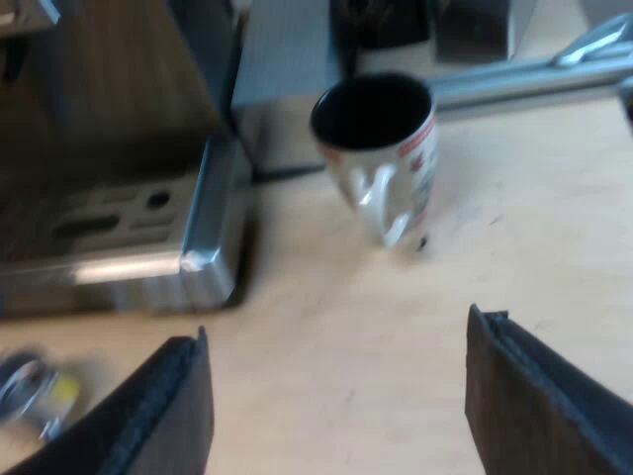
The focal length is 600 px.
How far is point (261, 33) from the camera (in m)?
0.534
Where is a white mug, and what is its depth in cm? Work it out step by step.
Location: (401, 178)
Endpoints: (373, 73), (373, 233)
Size in the image = 233 - 73 = 160 px
Real size ≈ 11.3 cm
Distance = focal length · real size / size in the image = 600 · 11.3 / 160 = 42.4 cm
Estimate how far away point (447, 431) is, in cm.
35.5
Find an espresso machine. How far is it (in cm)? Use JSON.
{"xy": [109, 267], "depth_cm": 42.5}
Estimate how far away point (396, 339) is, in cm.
40.2
